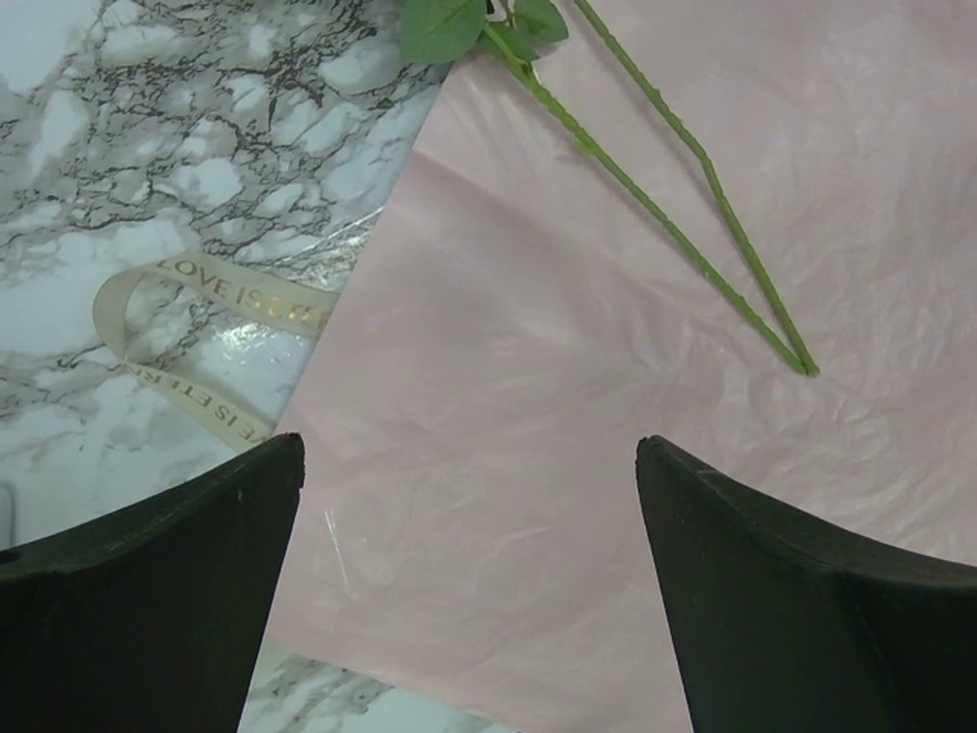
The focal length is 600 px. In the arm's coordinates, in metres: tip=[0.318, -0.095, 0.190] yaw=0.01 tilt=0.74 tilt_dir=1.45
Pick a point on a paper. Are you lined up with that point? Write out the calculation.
Paper: pixel (504, 504)
Spot straight below the gripper: (442, 364)
Offset right in the image ~ 0.033 m
Offset up in the image ~ -0.079 m
Image right, in the arm's axes = (cos(yaw), sin(yaw)) = (cos(0.01), sin(0.01)) = (1.000, 0.010)
Image up, in the arm's axes = (-sin(yaw), cos(yaw)) = (-0.010, 1.000)
Move = offset right * image right + offset up * image up = 0.033 * (1.000, 0.010) + (-0.079) * (-0.010, 1.000) = (0.034, -0.079) m
Goal = tip + move = (0.318, -0.095) + (0.034, -0.079) = (0.352, -0.174) m
Distance to move = sqrt(0.034**2 + (-0.079)**2) = 0.086 m
Lined up (within 0.02 m)? 0.086 >= 0.02, so no
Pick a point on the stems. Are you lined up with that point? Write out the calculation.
Stems: pixel (687, 245)
Spot straight below the gripper: (442, 364)
Offset right in the image ~ 0.132 m
Offset up in the image ~ 0.062 m
Image right, in the arm's axes = (cos(yaw), sin(yaw)) = (cos(0.01), sin(0.01)) = (1.000, 0.010)
Image up, in the arm's axes = (-sin(yaw), cos(yaw)) = (-0.010, 1.000)
Move = offset right * image right + offset up * image up = 0.132 * (1.000, 0.010) + 0.062 * (-0.010, 1.000) = (0.131, 0.063) m
Goal = tip + move = (0.318, -0.095) + (0.131, 0.063) = (0.449, -0.032) m
Distance to move = sqrt(0.131**2 + 0.063**2) = 0.145 m
Lined up (within 0.02 m)? 0.145 >= 0.02, so no
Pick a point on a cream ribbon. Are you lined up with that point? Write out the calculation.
Cream ribbon: pixel (214, 281)
Spot straight below the gripper: (442, 364)
Offset right in the image ~ -0.112 m
Offset up in the image ~ 0.043 m
Image right, in the arm's axes = (cos(yaw), sin(yaw)) = (cos(0.01), sin(0.01)) = (1.000, 0.010)
Image up, in the arm's axes = (-sin(yaw), cos(yaw)) = (-0.010, 1.000)
Move = offset right * image right + offset up * image up = -0.112 * (1.000, 0.010) + 0.043 * (-0.010, 1.000) = (-0.112, 0.042) m
Goal = tip + move = (0.318, -0.095) + (-0.112, 0.042) = (0.206, -0.053) m
Distance to move = sqrt((-0.112)**2 + 0.042**2) = 0.120 m
Lined up (within 0.02 m)? 0.120 >= 0.02, so no
